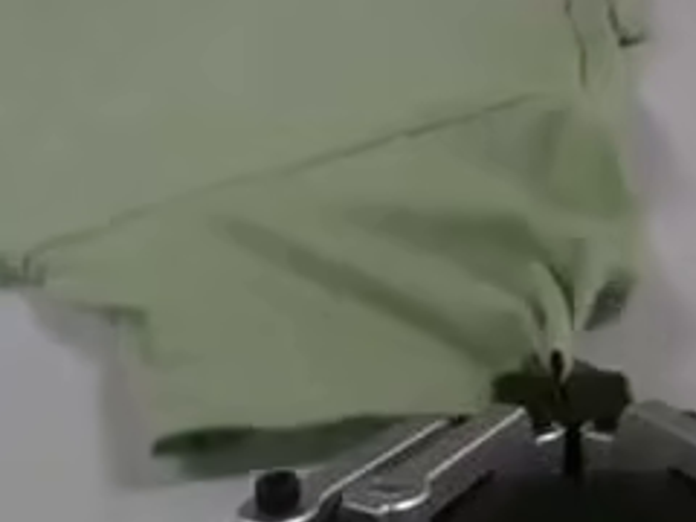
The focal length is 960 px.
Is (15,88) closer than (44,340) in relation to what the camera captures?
No

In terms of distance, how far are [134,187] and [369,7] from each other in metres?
0.151

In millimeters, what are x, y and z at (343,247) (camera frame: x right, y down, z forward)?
(0, -4, 281)

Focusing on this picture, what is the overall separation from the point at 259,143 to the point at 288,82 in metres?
0.043

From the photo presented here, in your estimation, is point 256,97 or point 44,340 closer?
point 44,340

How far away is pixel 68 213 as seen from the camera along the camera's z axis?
0.324m

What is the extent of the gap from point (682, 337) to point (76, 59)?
10.62 inches

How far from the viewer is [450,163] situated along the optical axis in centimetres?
31.1

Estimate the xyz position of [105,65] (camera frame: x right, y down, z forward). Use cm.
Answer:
(-9.4, -7.8, 40.2)

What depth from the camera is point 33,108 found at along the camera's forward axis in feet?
1.242

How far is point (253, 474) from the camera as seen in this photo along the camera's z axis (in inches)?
10.26

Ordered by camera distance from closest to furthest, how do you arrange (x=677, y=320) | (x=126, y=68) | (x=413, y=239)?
(x=677, y=320) < (x=413, y=239) < (x=126, y=68)

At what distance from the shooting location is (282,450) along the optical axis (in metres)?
0.262

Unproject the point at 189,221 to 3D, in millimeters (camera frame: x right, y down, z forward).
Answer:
(-45, -12, 301)

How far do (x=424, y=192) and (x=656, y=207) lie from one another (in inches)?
2.93

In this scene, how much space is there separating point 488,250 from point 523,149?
5.1 centimetres

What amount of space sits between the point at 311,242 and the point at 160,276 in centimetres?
4.2

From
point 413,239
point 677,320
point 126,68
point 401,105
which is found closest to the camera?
point 677,320

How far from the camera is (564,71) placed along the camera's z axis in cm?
36.9

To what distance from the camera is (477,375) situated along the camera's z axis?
10.27 inches

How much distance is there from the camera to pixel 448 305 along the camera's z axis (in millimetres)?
271

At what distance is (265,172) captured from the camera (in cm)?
32.6

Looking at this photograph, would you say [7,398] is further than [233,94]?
No
